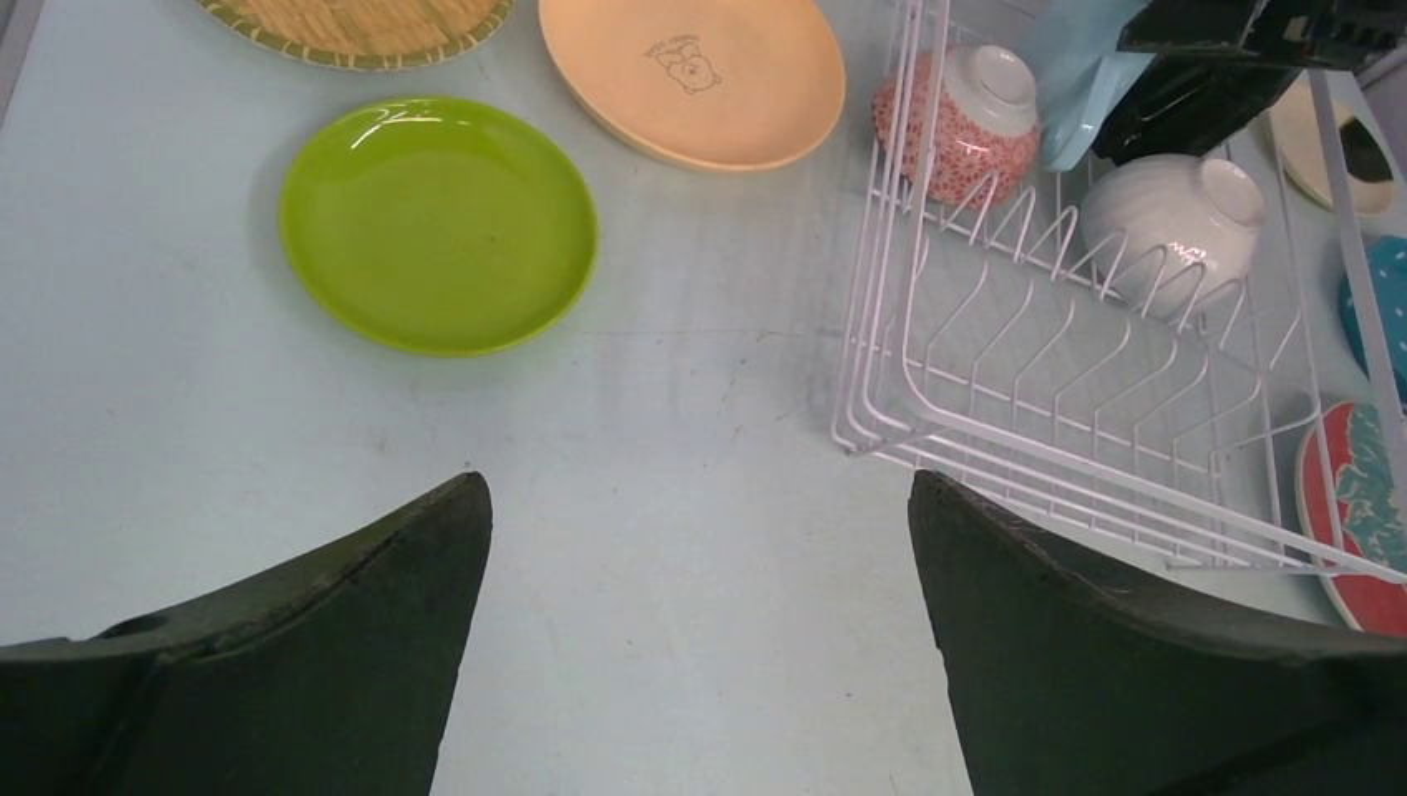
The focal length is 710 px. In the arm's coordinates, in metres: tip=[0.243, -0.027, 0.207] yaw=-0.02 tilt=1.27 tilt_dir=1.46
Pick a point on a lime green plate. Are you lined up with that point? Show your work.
Lime green plate: at (437, 214)
Going straight down, the gripper lands at: (573, 594)
Error right in the picture ≈ -0.084 m
Error up in the picture ≈ 0.187 m
Picture right, in the arm's axes = (cos(yaw), sin(yaw)) = (cos(-0.02), sin(-0.02)) = (1.000, -0.020)
Picture up, in the arm's axes = (-sin(yaw), cos(yaw)) = (0.020, 1.000)
Move = error right × picture right + error up × picture up = -0.084 × (1.000, -0.020) + 0.187 × (0.020, 1.000) = (-0.080, 0.189) m
Target = tip + move = (0.243, -0.027) + (-0.080, 0.189) = (0.163, 0.162) m
Distance to move = √((-0.080)² + 0.189²) = 0.205 m
Lined up (within 0.02 m)? 0.205 ≥ 0.02, so no
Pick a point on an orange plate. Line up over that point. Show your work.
Orange plate: at (705, 78)
Going straight down, the gripper lands at: (573, 594)
Error right in the picture ≈ 0.063 m
Error up in the picture ≈ 0.325 m
Picture right, in the arm's axes = (cos(yaw), sin(yaw)) = (cos(-0.02), sin(-0.02)) = (1.000, -0.020)
Picture up, in the arm's axes = (-sin(yaw), cos(yaw)) = (0.020, 1.000)
Move = error right × picture right + error up × picture up = 0.063 × (1.000, -0.020) + 0.325 × (0.020, 1.000) = (0.070, 0.324) m
Target = tip + move = (0.243, -0.027) + (0.070, 0.324) = (0.313, 0.297) m
Distance to move = √(0.070² + 0.324²) = 0.331 m
Lined up already (within 0.02 m)? 0.331 ≥ 0.02, so no
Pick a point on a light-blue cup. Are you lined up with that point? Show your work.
Light-blue cup: at (1087, 73)
Going straight down, the gripper lands at: (573, 594)
Error right in the picture ≈ 0.291 m
Error up in the picture ≈ 0.318 m
Picture right, in the arm's axes = (cos(yaw), sin(yaw)) = (cos(-0.02), sin(-0.02)) = (1.000, -0.020)
Picture up, in the arm's axes = (-sin(yaw), cos(yaw)) = (0.020, 1.000)
Move = error right × picture right + error up × picture up = 0.291 × (1.000, -0.020) + 0.318 × (0.020, 1.000) = (0.297, 0.312) m
Target = tip + move = (0.243, -0.027) + (0.297, 0.312) = (0.540, 0.285) m
Distance to move = √(0.297² + 0.312²) = 0.431 m
Lined up (within 0.02 m)? 0.431 ≥ 0.02, so no
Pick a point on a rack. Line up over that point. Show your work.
Rack: at (1120, 418)
Going straight down, the gripper lands at: (573, 594)
Error right in the picture ≈ 0.360 m
Error up in the picture ≈ 0.126 m
Picture right, in the arm's axes = (cos(yaw), sin(yaw)) = (cos(-0.02), sin(-0.02)) = (1.000, -0.020)
Picture up, in the arm's axes = (-sin(yaw), cos(yaw)) = (0.020, 1.000)
Move = error right × picture right + error up × picture up = 0.360 × (1.000, -0.020) + 0.126 × (0.020, 1.000) = (0.363, 0.119) m
Target = tip + move = (0.243, -0.027) + (0.363, 0.119) = (0.606, 0.092) m
Distance to move = √(0.363² + 0.119²) = 0.382 m
Lined up already (within 0.02 m)? 0.382 ≥ 0.02, so no
